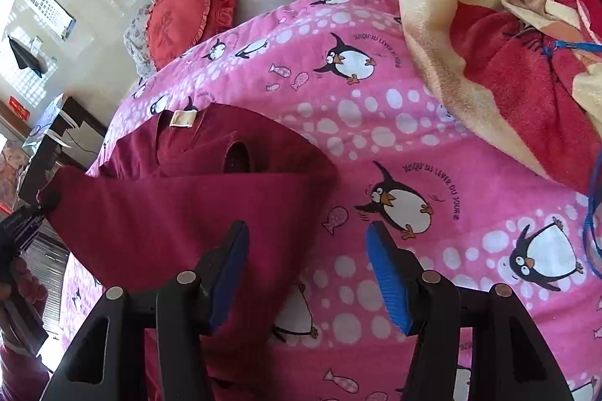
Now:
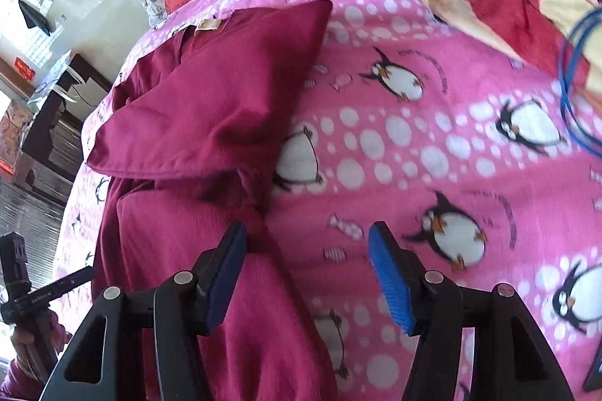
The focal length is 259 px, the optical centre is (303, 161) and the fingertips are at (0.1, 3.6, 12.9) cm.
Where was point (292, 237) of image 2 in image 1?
[288, 388]
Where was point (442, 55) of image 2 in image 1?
[456, 168]
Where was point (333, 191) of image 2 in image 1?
[329, 347]
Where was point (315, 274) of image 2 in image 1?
out of view
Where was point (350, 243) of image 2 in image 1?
[346, 395]
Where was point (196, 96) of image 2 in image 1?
[169, 228]
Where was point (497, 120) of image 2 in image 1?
[512, 252]
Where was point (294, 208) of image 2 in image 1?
[290, 360]
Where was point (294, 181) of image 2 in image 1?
[289, 331]
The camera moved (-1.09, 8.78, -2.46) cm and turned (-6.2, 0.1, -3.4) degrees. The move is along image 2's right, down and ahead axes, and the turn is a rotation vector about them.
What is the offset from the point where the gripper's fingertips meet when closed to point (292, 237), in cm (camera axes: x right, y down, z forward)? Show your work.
In image 1: (288, 388)
Lens distortion: too large to triangulate
Depth: about 16.7 cm
Right of the camera: about -0.7 cm
Down from the camera: about 5.1 cm
From the fingertips = (right, down, depth) - fingertips = (-0.7, 5.1, 16.7) - (0.1, 3.6, 12.9) = (-0.8, 1.5, 3.8) cm
Between the fingers? no
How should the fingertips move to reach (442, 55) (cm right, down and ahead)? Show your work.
In image 1: (456, 168)
Lens distortion: too large to triangulate
Depth: about 19.2 cm
Right of the camera: about 12.4 cm
Down from the camera: about -9.4 cm
From the fingertips = (right, down, depth) - fingertips = (12.4, -9.4, 19.2) - (0.1, 3.6, 12.9) = (12.3, -13.0, 6.3) cm
Between the fingers? no
